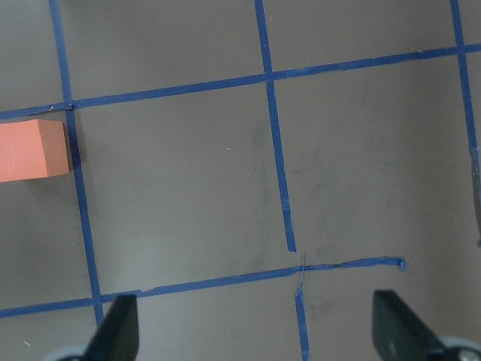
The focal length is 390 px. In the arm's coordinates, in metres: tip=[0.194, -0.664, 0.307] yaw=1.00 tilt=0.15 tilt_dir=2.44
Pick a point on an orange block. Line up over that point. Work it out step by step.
Orange block: at (28, 148)
Going straight down, the gripper lands at: (231, 220)
Error right in the picture ≈ -0.213 m
Error up in the picture ≈ 0.085 m
Picture right, in the arm's axes = (cos(yaw), sin(yaw)) = (cos(1.00), sin(1.00)) = (0.540, 0.841)
Picture up, in the arm's axes = (-sin(yaw), cos(yaw)) = (-0.841, 0.540)
Move = error right · picture right + error up · picture up = -0.213 · (0.540, 0.841) + 0.085 · (-0.841, 0.540) = (-0.187, -0.133) m
New position = tip + move = (0.194, -0.664) + (-0.187, -0.133) = (0.007, -0.797) m
Length of the move = √((-0.187)² + (-0.133)²) = 0.229 m
Lined up before the move (within 0.02 m)? 0.229 ≥ 0.02, so no
